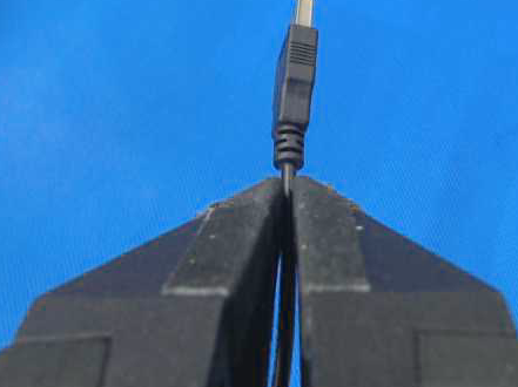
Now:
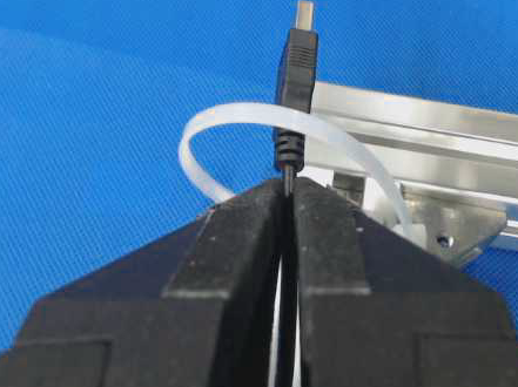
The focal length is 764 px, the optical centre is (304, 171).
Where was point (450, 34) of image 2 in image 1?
out of view
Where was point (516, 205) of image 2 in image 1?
out of view
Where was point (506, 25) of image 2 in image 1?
out of view
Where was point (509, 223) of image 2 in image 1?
out of view
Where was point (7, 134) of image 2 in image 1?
out of view
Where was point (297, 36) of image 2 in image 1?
moved
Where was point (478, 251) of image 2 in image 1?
out of view
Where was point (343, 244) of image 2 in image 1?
on the gripper
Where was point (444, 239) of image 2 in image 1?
out of view
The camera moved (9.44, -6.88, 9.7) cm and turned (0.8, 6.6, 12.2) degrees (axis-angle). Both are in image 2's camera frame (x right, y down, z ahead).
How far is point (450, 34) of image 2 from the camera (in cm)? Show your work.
Match in image 1: out of view, so can't triangulate
Depth ≈ 26.5 cm
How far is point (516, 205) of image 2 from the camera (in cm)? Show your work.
Match in image 1: out of view, so can't triangulate
Depth ≈ 19.9 cm
